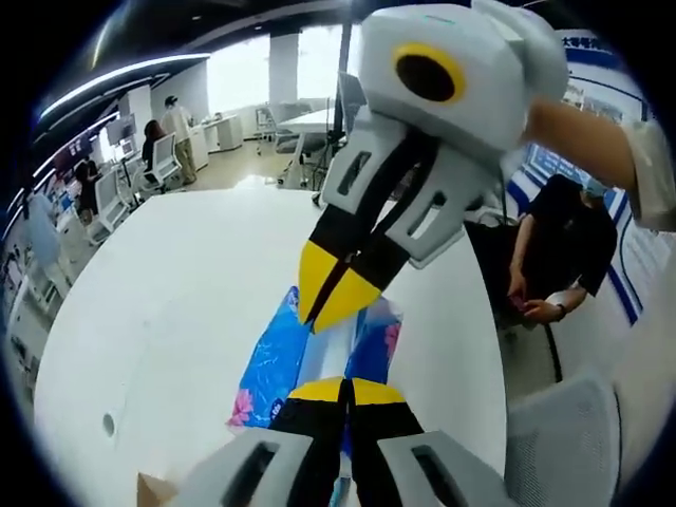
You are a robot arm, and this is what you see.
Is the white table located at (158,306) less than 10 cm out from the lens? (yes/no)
No.
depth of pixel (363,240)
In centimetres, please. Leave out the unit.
11
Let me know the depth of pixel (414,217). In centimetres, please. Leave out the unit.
10
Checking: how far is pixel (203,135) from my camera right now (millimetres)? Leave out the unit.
2419
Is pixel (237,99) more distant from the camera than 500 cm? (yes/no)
No.
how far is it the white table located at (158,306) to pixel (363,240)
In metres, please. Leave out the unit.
0.41
